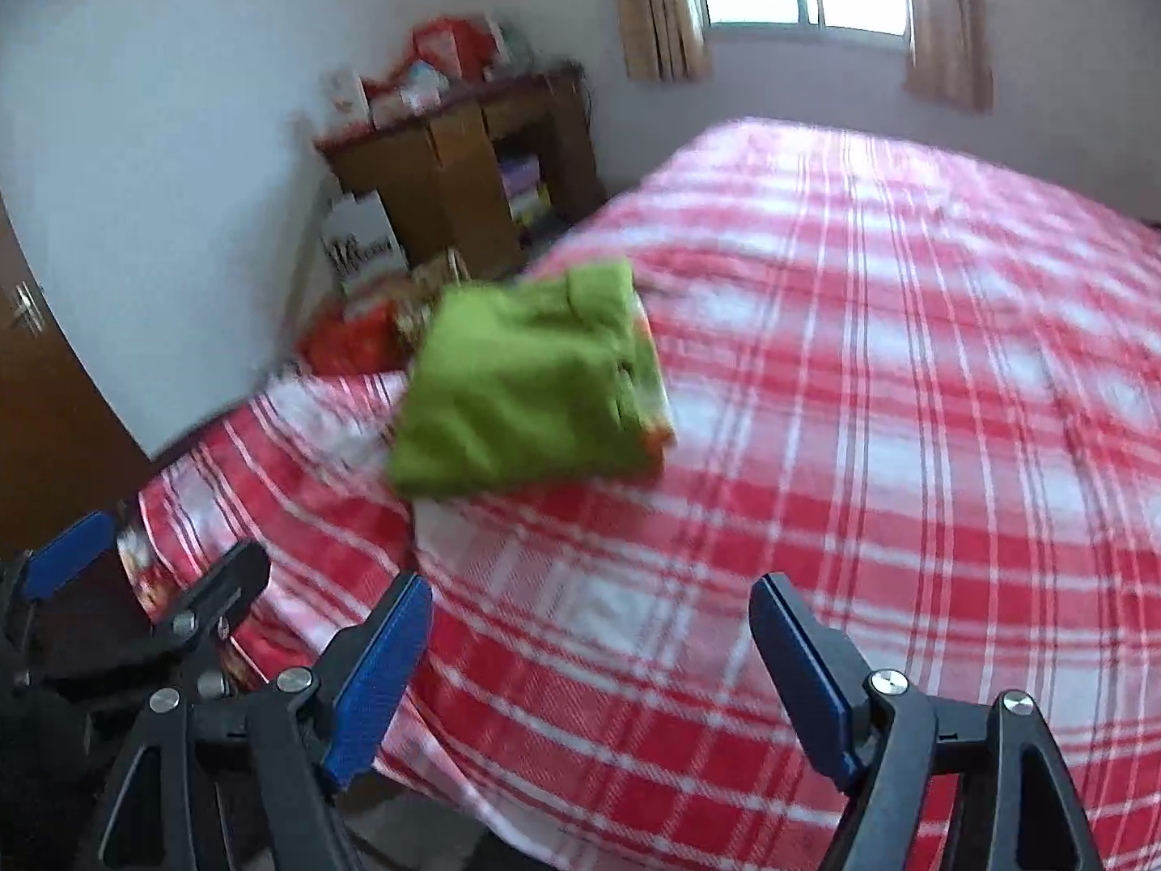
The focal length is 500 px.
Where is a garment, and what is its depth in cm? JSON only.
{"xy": [536, 380], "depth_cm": 37.3}
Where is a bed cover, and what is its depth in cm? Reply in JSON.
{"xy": [949, 387], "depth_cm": 35.1}
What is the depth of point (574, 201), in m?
2.162
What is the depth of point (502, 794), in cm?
23.8
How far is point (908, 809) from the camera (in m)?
0.043
